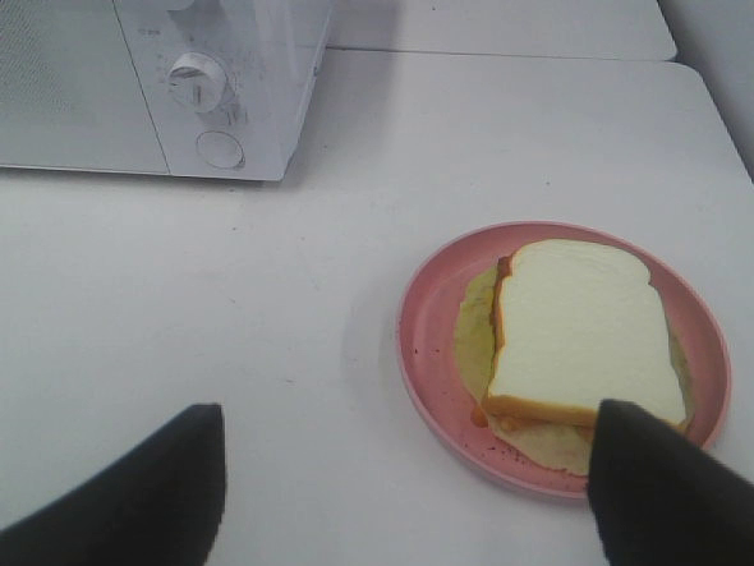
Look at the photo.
hand lateral shift for the plate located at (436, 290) = 2.6 centimetres right.
tool-frame planar end effector move to the microwave oven = 15.1 centimetres left, then 3.8 centimetres up.
forward gap from the jaw tips along the approach axis to the plate = 31.7 centimetres.
side offset from the jaws to the round button located at (220, 150) = 14.0 centimetres left.
axial distance tip to the round button located at (220, 150) = 41.1 centimetres.
